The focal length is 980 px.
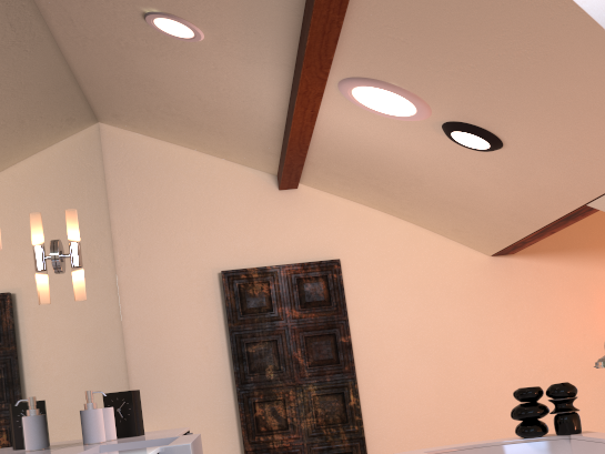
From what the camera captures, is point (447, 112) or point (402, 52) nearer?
point (402, 52)

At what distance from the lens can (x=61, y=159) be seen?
154 inches

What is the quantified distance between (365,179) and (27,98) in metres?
1.99

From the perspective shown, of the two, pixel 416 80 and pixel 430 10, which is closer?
pixel 430 10

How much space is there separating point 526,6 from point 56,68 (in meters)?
2.19

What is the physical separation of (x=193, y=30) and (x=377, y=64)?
2.31 feet

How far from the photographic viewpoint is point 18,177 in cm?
299

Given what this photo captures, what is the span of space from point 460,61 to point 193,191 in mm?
2546

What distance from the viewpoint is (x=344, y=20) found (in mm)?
3118

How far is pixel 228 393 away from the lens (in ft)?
17.1

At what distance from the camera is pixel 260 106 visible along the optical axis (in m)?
4.27

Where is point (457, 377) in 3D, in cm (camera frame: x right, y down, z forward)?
(84, 82, 529)

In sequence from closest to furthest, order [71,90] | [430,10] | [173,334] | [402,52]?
[430,10], [402,52], [71,90], [173,334]

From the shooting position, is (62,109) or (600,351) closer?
(62,109)

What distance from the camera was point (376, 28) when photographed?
10.2 ft

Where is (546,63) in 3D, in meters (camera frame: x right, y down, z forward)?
(0.71, -0.47, 2.91)

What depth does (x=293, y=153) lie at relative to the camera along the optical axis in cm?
462

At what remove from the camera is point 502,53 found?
296cm

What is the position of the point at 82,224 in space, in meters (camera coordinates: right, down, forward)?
(-0.94, -0.01, 4.24)

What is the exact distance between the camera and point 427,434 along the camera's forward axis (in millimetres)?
5230

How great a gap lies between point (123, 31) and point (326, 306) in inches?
78.4

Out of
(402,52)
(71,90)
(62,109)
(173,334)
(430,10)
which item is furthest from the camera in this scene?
(173,334)

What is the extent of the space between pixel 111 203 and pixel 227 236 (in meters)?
0.65
